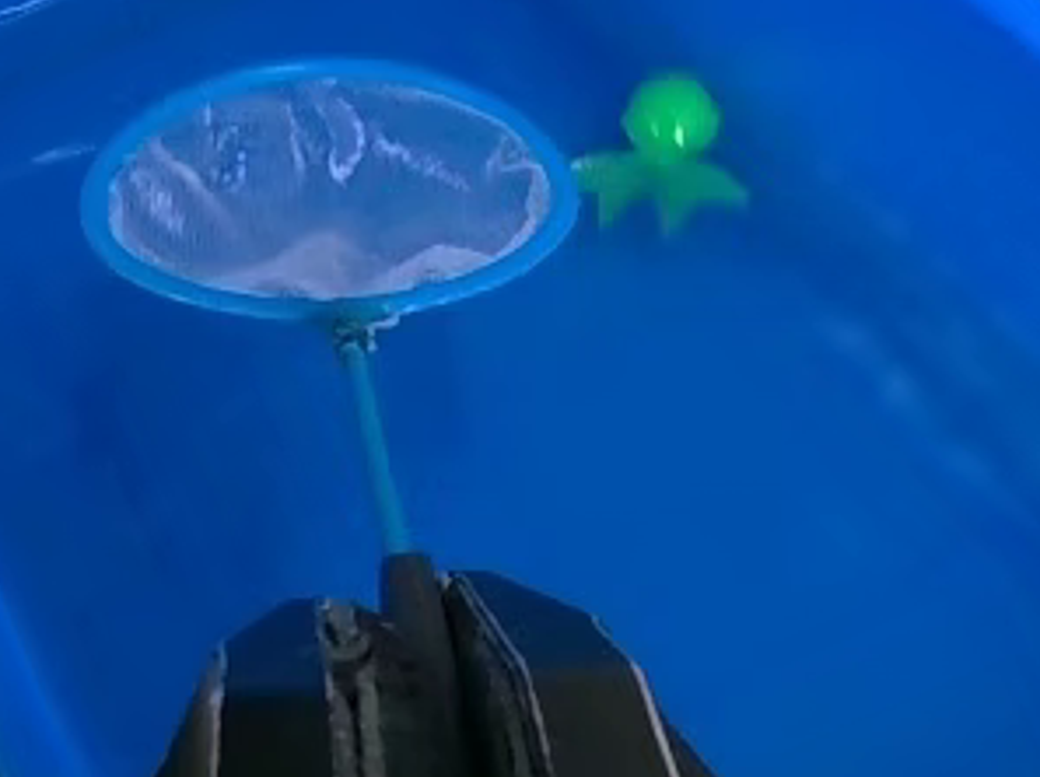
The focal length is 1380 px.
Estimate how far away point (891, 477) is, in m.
0.223
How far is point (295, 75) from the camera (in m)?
0.258
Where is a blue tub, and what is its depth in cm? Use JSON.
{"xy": [999, 477], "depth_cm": 21.9}
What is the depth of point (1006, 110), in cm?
20.4
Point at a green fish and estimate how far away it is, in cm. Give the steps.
Location: (670, 124)
Opposite edges: (581, 186), (715, 135)
Size in pixels = √((715 - 581)² + (186 - 135)²) = 143 px
Physical size ≈ 2.6 cm
Distance from the camera = focal length × physical size / size in pixels = 1380 × 2.6 / 143 = 25.1 cm
